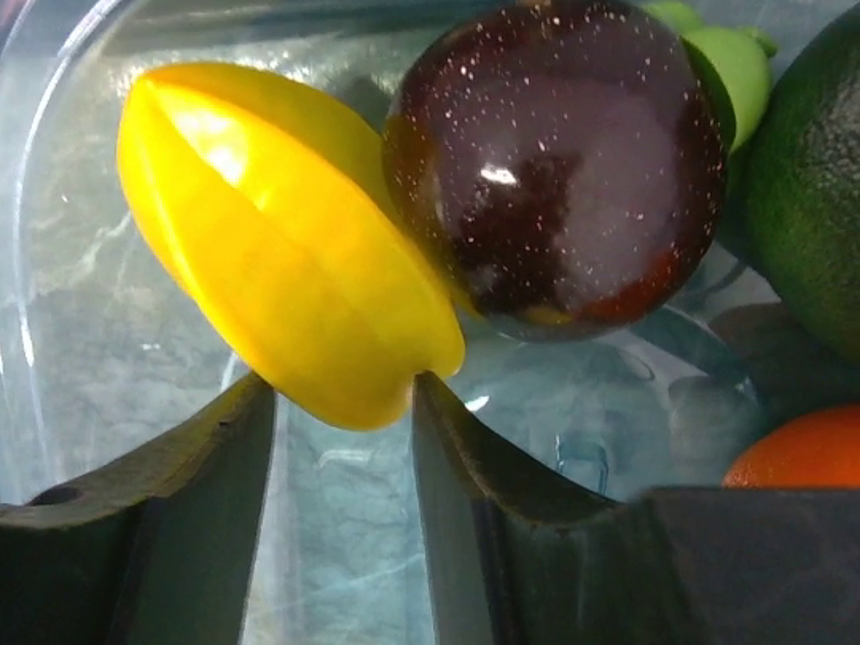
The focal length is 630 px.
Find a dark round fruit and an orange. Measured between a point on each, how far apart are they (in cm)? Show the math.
Dark round fruit: at (553, 153), depth ≈ 9.5 cm
Orange: at (816, 451), depth ≈ 12.7 cm
Gap in the image plane ≈ 8.3 cm
Depth gap = 12.7 - 9.5 = 3.2 cm
Total distance = sqrt(gap in the image plane^2 + depth gap^2) = sqrt(8.3^2 + 3.2^2) = 8.9 cm
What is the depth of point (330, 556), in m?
0.219
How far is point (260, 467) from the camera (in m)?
0.130
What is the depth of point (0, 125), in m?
0.106
